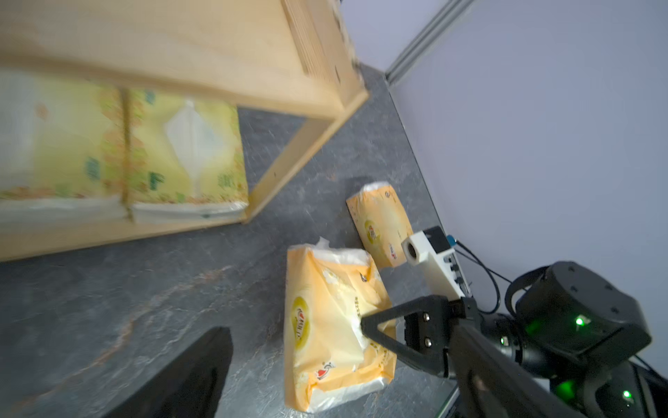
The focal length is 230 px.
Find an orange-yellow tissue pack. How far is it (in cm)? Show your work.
Pixel: (381, 221)
Edge pixels: (366, 185), (399, 264)
Span in pixels = sqrt((399 - 366)**2 + (264 - 185)**2) = 86 px
True span ~ 13.7 cm
Distance from the camera = focal length * true span / span in pixels = 230 * 13.7 / 86 = 36.6 cm
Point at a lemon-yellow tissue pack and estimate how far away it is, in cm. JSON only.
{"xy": [186, 171], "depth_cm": 21.6}
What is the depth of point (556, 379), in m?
0.212
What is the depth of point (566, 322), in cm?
17.6
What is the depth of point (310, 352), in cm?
19.3
